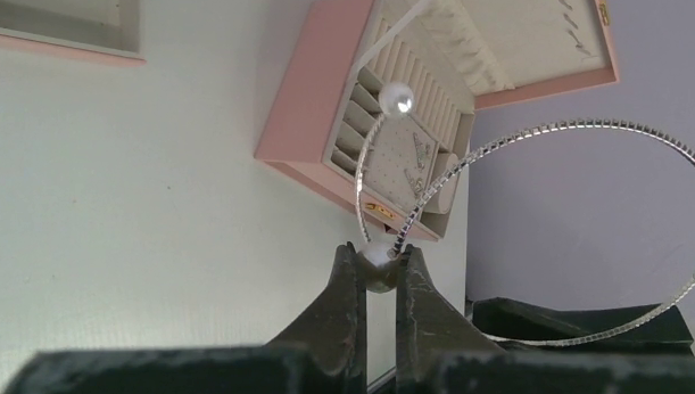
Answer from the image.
Q1. Any idea how far the spot at x=222, y=206 is from the spot at x=455, y=279, in cm? Tell me briefly.
A1. About 47.3cm.

Q2. Any idea how far the spot at x=479, y=42 is from the spot at x=507, y=189, in cm? Tell me briefly.
A2. About 36.9cm.

Q3. Any idea how far the spot at x=264, y=319 is from the spot at x=394, y=52, in cm? Tell me briefly.
A3. About 28.7cm.

Q4. How far from the camera would you say the spot at x=222, y=206 is, in cm? Tell me briefly.
A4. Approximately 42.6cm.

Q5. Judging by depth only, is the spot at x=507, y=189 nearer to the viewer than the spot at x=264, y=319?
A5. Nope.

Q6. Find the distance between the spot at x=81, y=37 and the camera. (Unit: cm) Tell me briefly.
A6. Approximately 32.6cm.

Q7. depth of the spot at x=479, y=42
(Unit: cm) Tell me briefly.
A7. The spot at x=479, y=42 sits about 50.3cm away.

